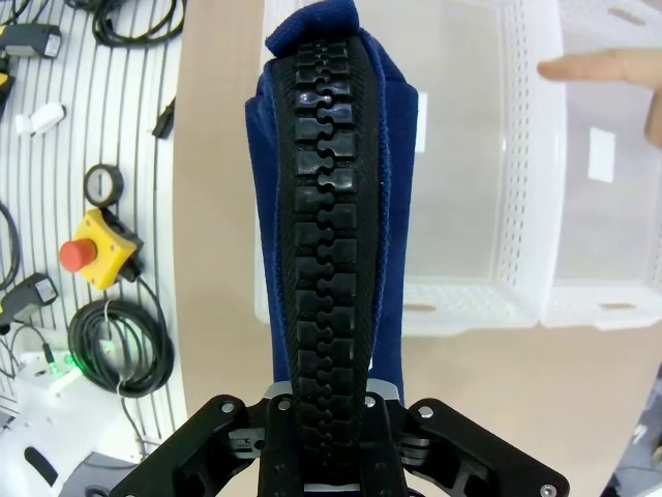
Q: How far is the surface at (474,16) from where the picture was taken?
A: I'd say 0.275 m.
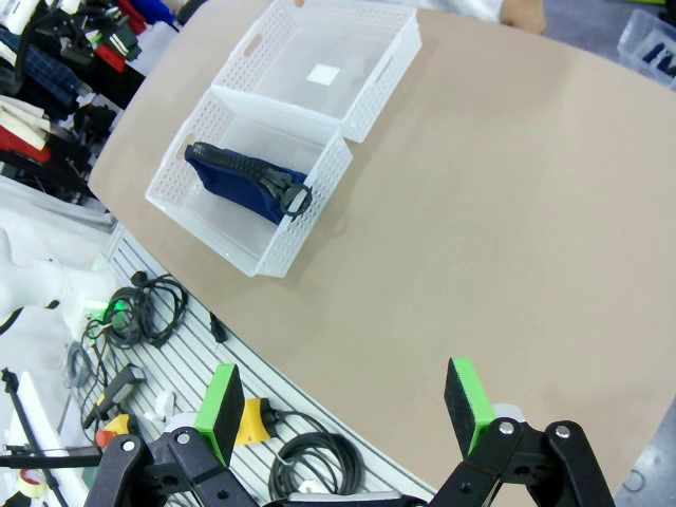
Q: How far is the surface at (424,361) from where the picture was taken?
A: I'd say 0.414 m.
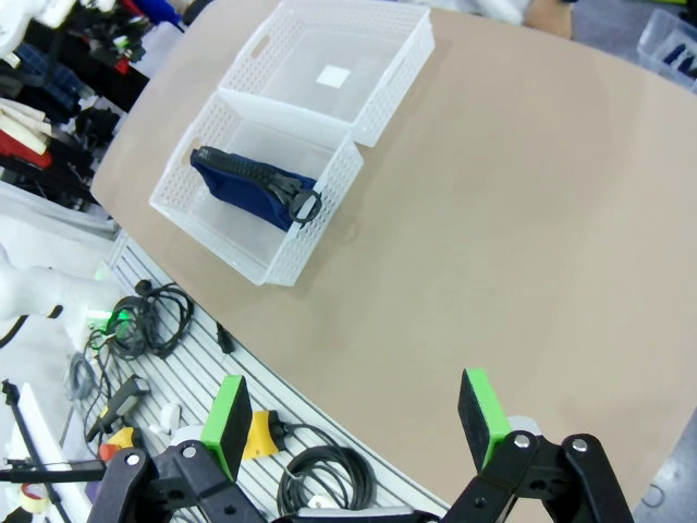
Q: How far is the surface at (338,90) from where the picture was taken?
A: I'd say 0.563 m.
